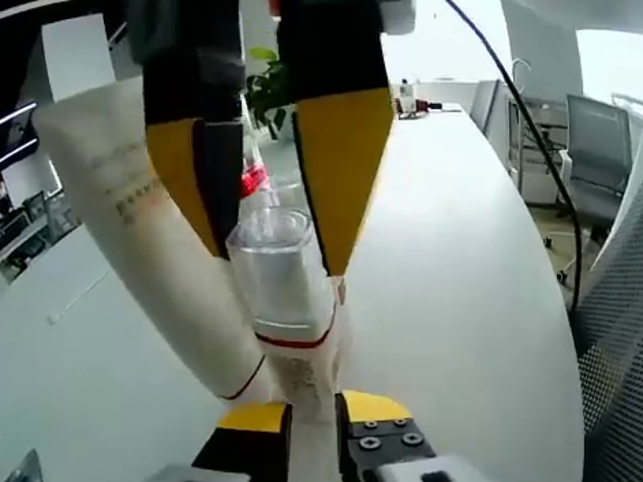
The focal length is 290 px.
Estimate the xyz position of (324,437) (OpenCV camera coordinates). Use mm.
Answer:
(3, 108, 133)

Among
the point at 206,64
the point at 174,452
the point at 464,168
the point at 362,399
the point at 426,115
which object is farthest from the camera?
the point at 426,115

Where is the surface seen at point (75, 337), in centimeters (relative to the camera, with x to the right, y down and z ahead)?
(-29.1, 10.9, 23.5)

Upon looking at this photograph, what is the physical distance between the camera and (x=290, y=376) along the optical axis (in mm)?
107

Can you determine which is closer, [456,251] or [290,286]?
[290,286]

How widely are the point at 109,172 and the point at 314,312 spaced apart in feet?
0.269

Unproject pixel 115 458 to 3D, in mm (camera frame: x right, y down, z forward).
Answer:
(-141, 147, 116)

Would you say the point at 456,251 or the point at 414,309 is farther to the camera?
the point at 456,251

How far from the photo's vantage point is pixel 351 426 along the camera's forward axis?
0.233ft

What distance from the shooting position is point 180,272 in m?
0.102

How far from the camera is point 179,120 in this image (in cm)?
6.5

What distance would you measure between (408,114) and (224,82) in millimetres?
1189

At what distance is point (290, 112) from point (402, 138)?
373 millimetres

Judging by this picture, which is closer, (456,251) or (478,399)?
(478,399)

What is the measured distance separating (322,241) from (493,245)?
0.254 metres

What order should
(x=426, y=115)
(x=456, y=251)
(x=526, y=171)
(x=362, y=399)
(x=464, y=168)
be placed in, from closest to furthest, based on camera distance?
(x=362, y=399), (x=456, y=251), (x=464, y=168), (x=426, y=115), (x=526, y=171)

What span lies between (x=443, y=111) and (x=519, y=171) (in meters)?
0.966

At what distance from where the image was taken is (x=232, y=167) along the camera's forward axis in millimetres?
85

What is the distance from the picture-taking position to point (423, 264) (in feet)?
0.819

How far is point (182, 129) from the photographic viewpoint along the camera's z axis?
0.066 m

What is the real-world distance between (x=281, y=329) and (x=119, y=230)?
64 mm

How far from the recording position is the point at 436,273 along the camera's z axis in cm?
23.6

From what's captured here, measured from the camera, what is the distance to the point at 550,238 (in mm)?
1345
